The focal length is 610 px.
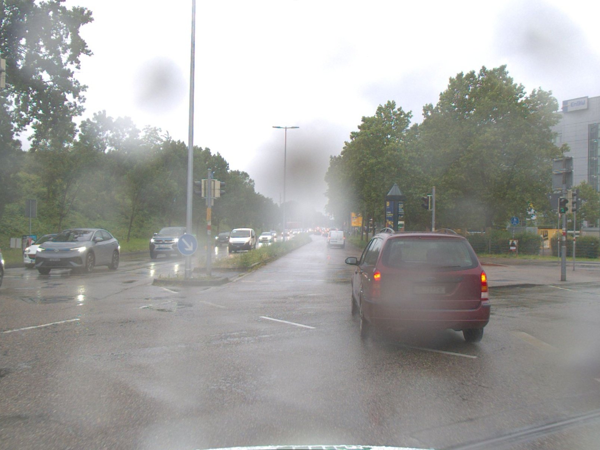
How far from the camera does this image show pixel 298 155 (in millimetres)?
17586

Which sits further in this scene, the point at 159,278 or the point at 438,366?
the point at 159,278

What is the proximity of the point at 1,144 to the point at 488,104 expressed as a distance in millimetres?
38552

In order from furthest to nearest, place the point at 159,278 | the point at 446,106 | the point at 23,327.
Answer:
the point at 446,106 → the point at 159,278 → the point at 23,327

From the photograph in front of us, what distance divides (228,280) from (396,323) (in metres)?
11.1

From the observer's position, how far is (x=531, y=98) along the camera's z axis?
52514 millimetres

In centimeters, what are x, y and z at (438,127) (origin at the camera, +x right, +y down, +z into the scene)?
(1308, -876, 5722)

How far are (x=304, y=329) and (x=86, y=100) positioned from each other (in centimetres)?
2984

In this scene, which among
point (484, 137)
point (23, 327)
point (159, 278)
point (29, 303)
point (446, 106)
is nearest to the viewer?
point (23, 327)

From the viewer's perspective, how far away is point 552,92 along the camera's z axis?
53336mm

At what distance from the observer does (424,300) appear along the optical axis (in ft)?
23.9

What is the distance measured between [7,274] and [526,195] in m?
43.8

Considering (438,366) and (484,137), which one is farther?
(484,137)

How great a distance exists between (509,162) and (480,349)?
50374 mm

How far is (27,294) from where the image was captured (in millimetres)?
13996

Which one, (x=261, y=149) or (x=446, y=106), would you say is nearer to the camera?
(x=261, y=149)

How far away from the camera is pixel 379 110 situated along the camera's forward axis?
5713 centimetres

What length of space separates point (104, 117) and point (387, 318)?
206ft

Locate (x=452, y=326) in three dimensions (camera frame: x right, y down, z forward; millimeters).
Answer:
(1809, 1145, 7232)

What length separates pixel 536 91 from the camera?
5200 centimetres

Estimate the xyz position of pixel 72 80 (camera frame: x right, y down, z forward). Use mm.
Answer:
(-13401, -8117, 35527)

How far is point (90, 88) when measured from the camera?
36216 millimetres

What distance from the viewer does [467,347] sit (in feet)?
25.1
